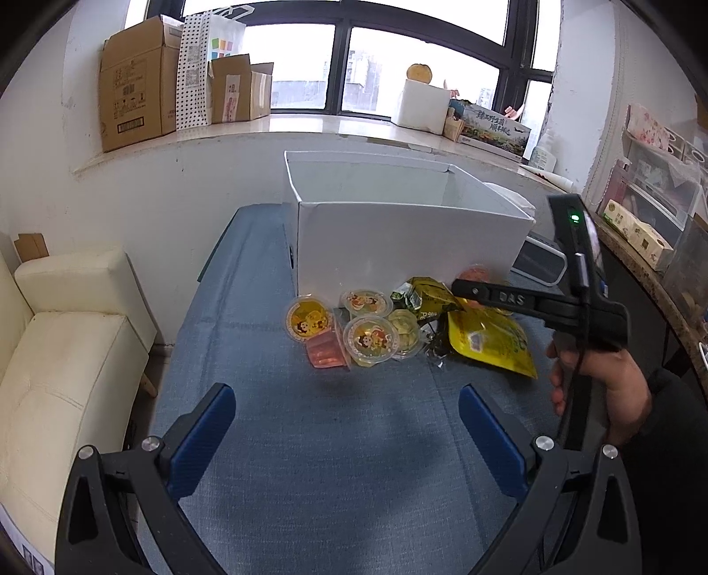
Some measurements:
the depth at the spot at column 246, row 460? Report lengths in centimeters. Depth: 16.4 cm.
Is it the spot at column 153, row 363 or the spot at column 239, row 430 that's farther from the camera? The spot at column 153, row 363 lies farther out.
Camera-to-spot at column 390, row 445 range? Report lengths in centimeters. Roughly 18.7 cm.
